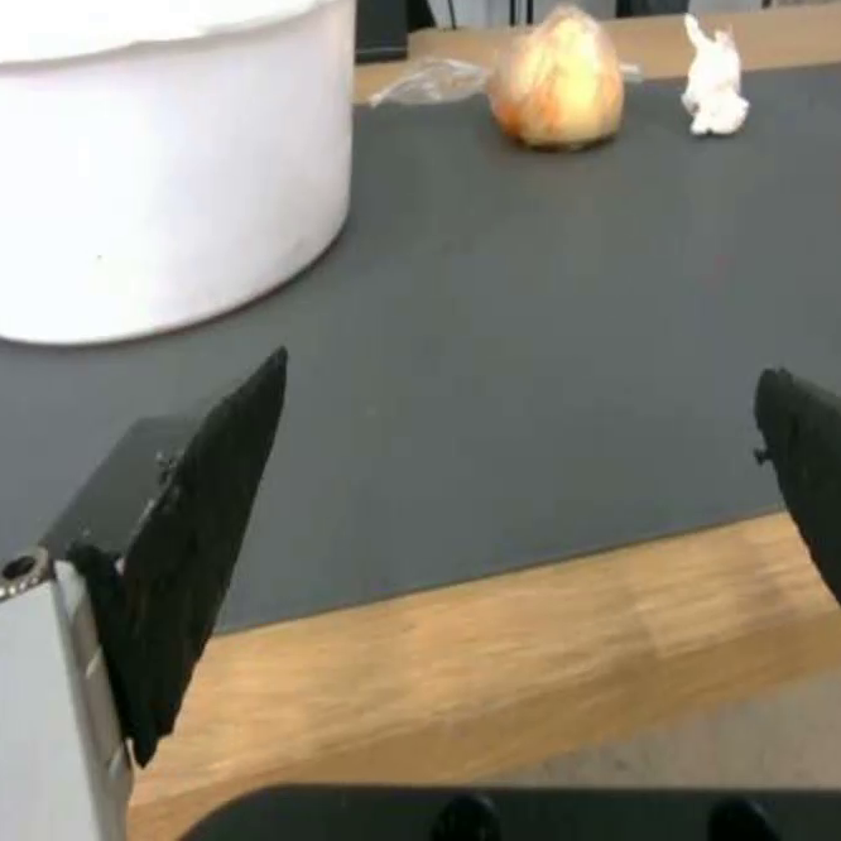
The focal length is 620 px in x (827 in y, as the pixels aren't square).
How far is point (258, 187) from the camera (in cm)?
24.0
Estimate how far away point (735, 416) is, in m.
0.21
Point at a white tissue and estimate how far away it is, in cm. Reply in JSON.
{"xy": [714, 100], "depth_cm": 39.7}
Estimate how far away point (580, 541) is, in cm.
17.1
